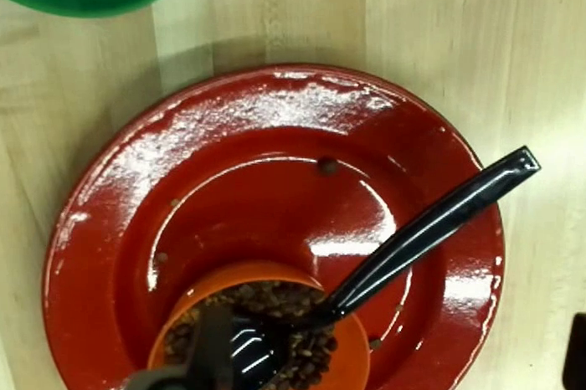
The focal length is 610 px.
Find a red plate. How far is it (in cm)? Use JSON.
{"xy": [205, 193], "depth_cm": 33.0}
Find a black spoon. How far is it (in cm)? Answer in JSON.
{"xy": [260, 333], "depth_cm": 33.2}
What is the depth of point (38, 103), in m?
0.30
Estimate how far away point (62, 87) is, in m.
0.30
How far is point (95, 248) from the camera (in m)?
0.32
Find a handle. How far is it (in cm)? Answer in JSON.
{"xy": [499, 178], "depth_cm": 26.7}
